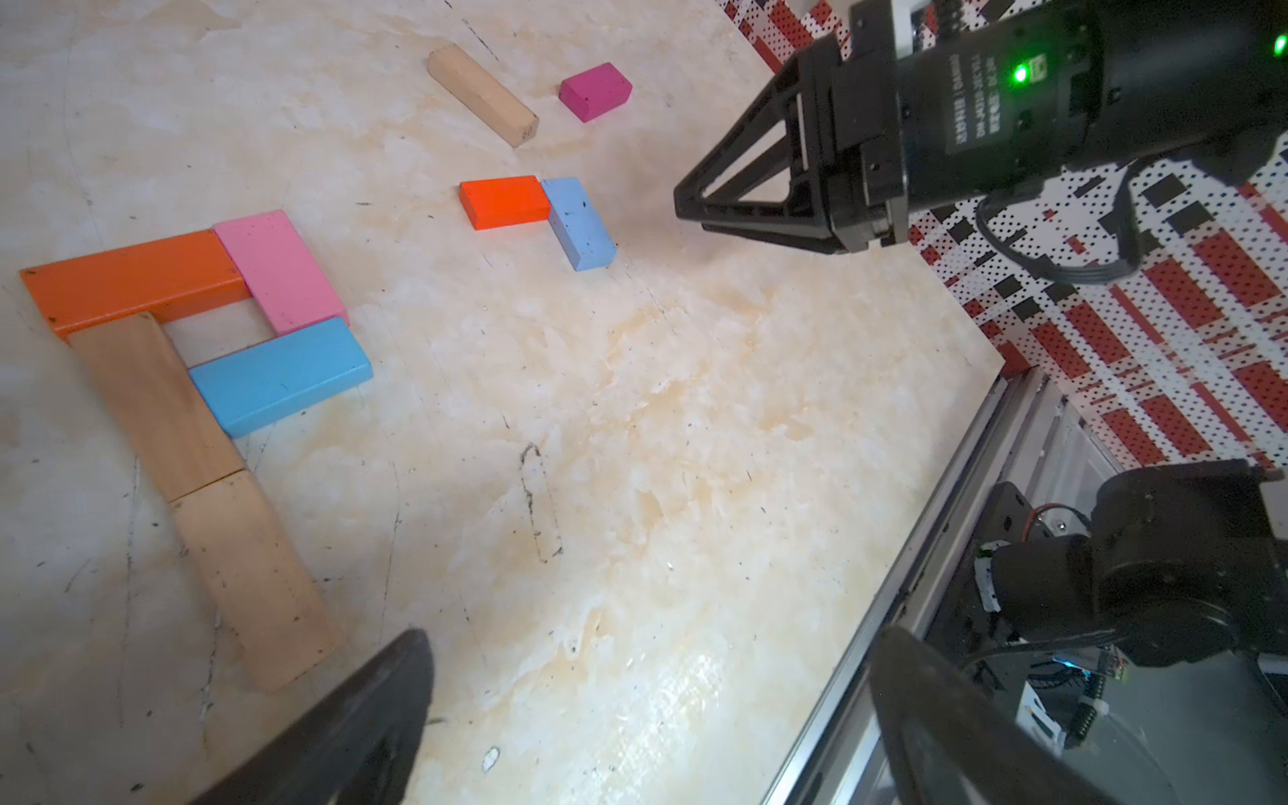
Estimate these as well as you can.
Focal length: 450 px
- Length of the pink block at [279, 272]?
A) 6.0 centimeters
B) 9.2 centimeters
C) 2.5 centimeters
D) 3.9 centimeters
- A
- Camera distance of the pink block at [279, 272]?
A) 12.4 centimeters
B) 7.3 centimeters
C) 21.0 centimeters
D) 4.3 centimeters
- C
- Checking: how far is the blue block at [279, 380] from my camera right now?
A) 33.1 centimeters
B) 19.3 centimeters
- B
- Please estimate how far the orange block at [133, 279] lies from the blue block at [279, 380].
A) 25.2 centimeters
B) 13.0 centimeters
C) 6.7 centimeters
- C
